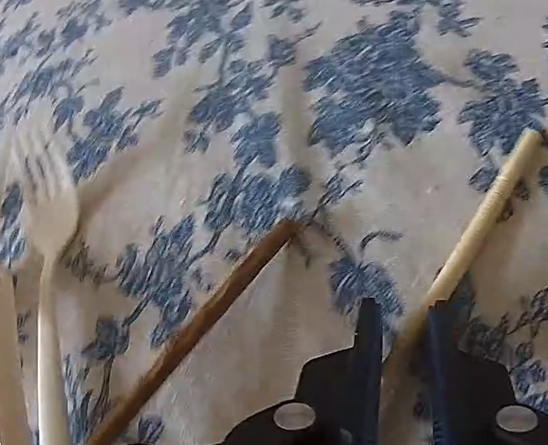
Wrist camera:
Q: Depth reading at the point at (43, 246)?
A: The depth is 18.4cm.
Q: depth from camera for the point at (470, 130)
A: It's 15.5cm away.
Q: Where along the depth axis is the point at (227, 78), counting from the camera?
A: 20.1cm or so.
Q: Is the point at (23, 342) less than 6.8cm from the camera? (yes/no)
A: No
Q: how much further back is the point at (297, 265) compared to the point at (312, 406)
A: The point at (297, 265) is farther by 6.3cm.
